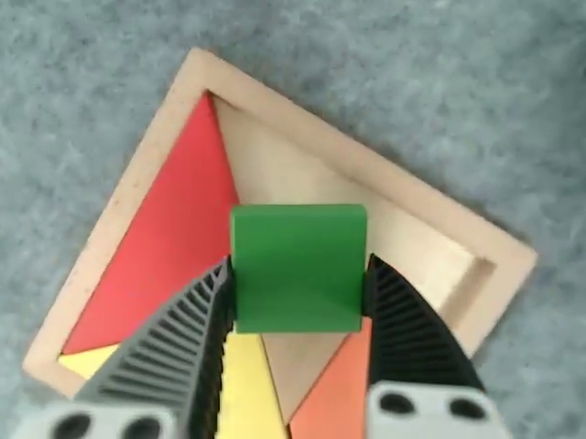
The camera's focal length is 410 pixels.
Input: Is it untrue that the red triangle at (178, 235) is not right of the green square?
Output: No.
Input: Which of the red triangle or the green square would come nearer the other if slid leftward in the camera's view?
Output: The green square.
